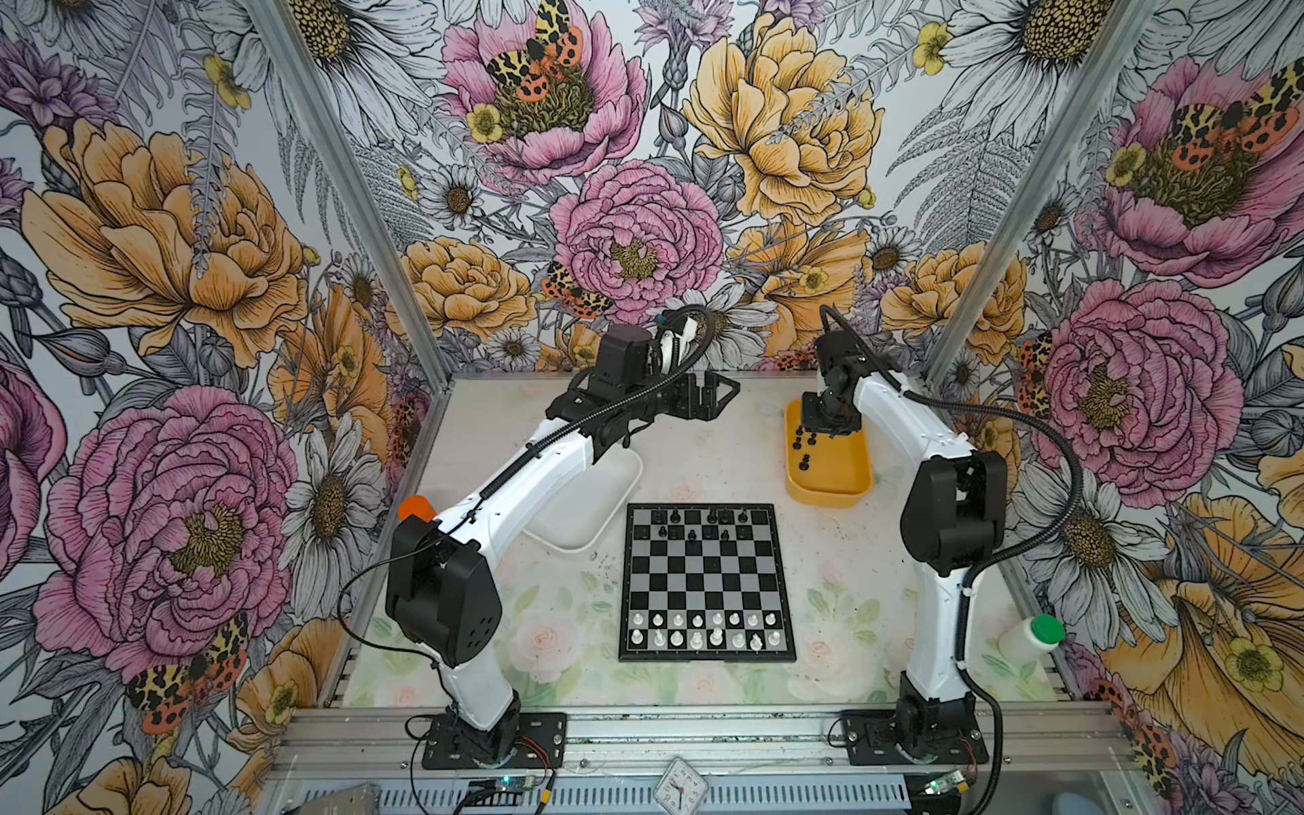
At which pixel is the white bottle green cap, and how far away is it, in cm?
(1029, 640), 76.6 cm
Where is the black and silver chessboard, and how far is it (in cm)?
(701, 582), 89.4 cm
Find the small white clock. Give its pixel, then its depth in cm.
(680, 790), 69.5 cm
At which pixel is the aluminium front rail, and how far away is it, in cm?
(731, 744), 76.0 cm
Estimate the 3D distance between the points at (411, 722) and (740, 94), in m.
1.09
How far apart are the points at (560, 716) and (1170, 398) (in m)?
0.96
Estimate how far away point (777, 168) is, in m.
0.92
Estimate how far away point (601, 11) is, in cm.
75.8
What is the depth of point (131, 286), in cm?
54.8
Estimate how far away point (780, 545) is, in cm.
94.7
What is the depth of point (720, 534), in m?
0.95
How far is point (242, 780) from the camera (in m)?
0.68
